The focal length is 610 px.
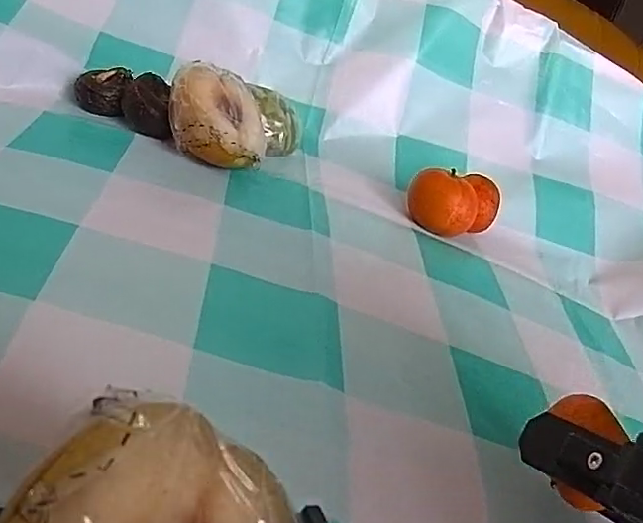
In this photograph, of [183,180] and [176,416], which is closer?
[176,416]

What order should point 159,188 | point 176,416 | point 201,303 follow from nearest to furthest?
point 176,416, point 201,303, point 159,188

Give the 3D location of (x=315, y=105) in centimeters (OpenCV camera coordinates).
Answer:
(0.0, -11.5, 44.4)

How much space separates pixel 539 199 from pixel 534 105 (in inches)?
3.34

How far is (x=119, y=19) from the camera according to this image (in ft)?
1.33

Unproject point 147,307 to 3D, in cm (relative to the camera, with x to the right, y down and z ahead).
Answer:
(-6.3, 1.6, 21.4)

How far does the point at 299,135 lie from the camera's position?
39.8 centimetres

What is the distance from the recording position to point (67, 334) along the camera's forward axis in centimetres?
18.6

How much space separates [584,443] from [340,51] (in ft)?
1.16

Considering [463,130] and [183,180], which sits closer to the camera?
[183,180]

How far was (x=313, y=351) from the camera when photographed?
23.2 cm

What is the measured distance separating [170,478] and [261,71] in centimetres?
39.1

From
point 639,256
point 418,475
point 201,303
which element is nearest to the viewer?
point 418,475

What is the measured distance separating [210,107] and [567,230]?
288 millimetres

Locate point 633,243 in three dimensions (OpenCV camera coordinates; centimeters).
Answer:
(26.0, -2.6, 45.9)

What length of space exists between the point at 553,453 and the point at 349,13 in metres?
0.37

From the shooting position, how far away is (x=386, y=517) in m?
0.18

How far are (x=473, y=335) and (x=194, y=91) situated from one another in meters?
0.19

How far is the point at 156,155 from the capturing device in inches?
12.80

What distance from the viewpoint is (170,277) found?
0.23 meters

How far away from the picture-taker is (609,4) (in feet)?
12.84

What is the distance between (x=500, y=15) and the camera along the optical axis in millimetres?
474

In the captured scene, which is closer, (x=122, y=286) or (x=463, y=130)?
(x=122, y=286)
